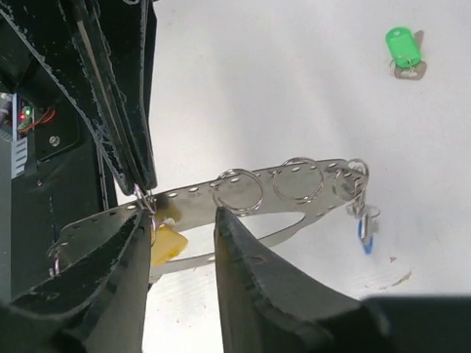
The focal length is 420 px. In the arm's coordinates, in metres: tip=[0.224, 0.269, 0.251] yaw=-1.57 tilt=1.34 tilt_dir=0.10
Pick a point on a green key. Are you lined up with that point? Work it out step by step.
Green key: at (402, 44)
Spot straight below the gripper: (307, 301)
Gap right in the image ≈ 0.116 m
Gap up in the image ≈ 0.218 m
Image right, in the arm's axes = (cos(yaw), sin(yaw)) = (cos(-1.57), sin(-1.57)) = (0.001, -1.000)
Image up, in the arm's axes = (-sin(yaw), cos(yaw)) = (1.000, 0.001)
Move = gap right × image right + gap up × image up = 0.116 × (0.001, -1.000) + 0.218 × (1.000, 0.001) = (0.218, -0.116) m
Target = tip + move = (0.224, 0.269) + (0.218, -0.116) = (0.442, 0.153) m
Distance to move = √(0.218² + (-0.116)²) = 0.247 m
Lined up (within 0.02 m)? 0.247 ≥ 0.02, so no
